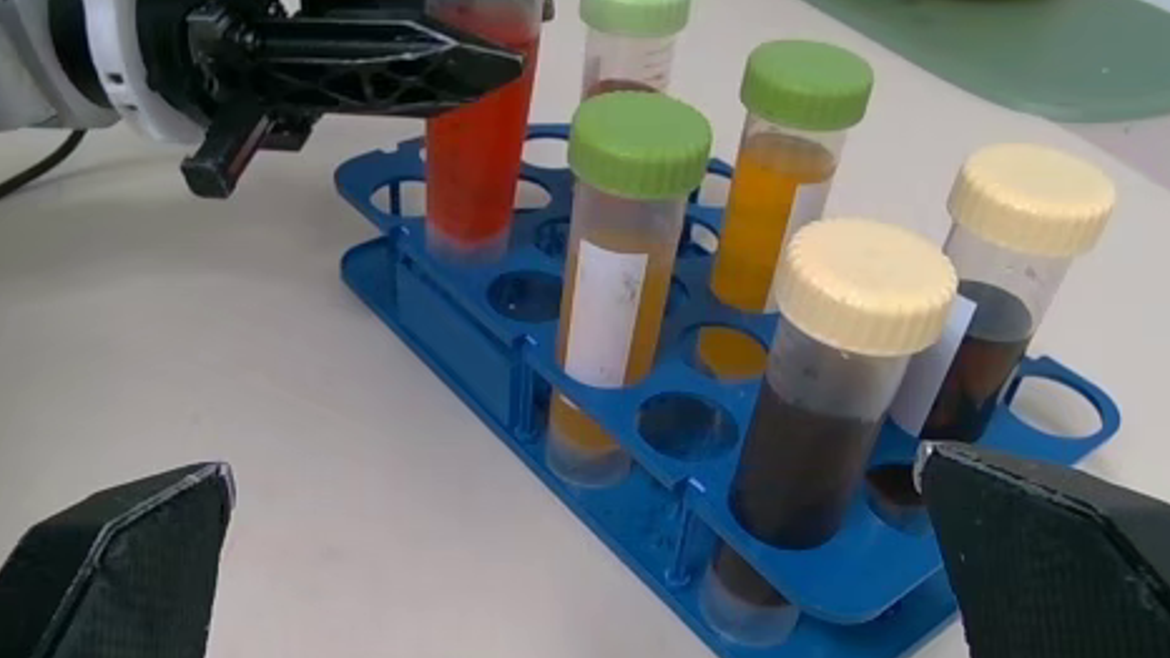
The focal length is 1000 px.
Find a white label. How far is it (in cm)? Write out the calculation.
Location: (608, 285)
Endpoints: (573, 311), (637, 322)
Size in the image = √((637 − 573)² + (322 − 311)²) = 65 px
Physical size ≈ 1.7 cm
Depth = focal length × physical size / size in the image = 1000 × 1.7 / 65 = 26.2 cm
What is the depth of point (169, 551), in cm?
8.4
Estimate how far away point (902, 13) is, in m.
0.631
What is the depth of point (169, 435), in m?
0.318
